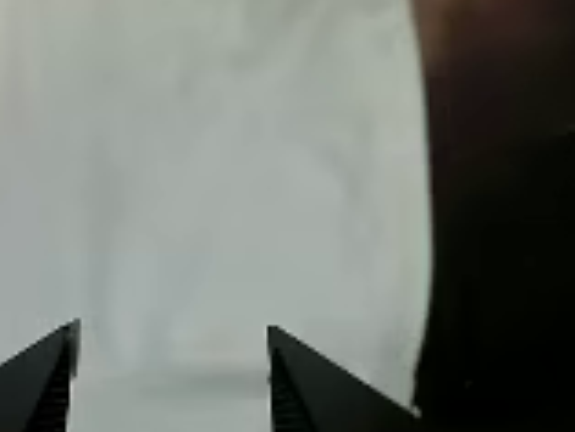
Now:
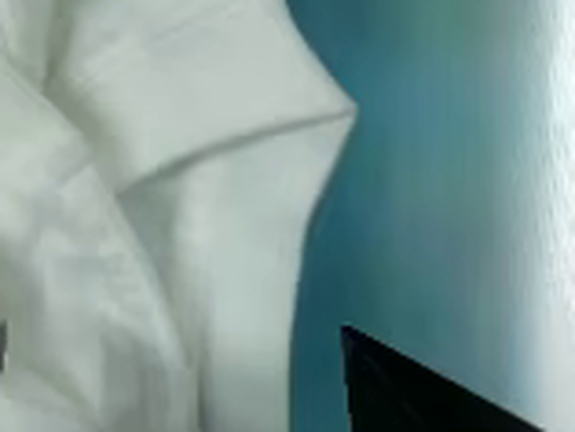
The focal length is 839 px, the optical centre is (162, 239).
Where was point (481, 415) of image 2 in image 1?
on the gripper
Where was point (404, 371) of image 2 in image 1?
on the gripper
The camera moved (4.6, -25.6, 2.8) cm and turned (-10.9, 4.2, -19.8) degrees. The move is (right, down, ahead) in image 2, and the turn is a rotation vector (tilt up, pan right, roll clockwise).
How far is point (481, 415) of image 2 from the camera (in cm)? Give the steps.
Same point in image 1: it moves with the camera, so can't triangulate
Depth ≈ 15.3 cm
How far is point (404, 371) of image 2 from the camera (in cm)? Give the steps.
Same point in image 1: it moves with the camera, so can't triangulate
Depth ≈ 17.4 cm
